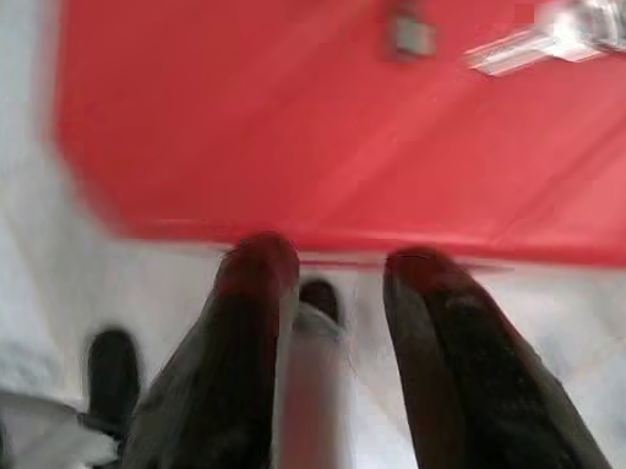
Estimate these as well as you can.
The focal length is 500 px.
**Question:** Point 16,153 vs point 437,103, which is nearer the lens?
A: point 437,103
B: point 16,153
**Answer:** A

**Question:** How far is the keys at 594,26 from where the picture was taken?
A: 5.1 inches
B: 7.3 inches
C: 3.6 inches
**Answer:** B

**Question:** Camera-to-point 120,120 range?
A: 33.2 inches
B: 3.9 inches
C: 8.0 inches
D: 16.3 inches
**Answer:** C

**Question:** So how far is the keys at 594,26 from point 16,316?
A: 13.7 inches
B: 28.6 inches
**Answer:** B

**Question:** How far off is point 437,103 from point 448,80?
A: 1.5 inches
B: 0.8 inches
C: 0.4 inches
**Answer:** C

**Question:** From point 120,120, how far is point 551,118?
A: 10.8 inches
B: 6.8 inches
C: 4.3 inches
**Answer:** B

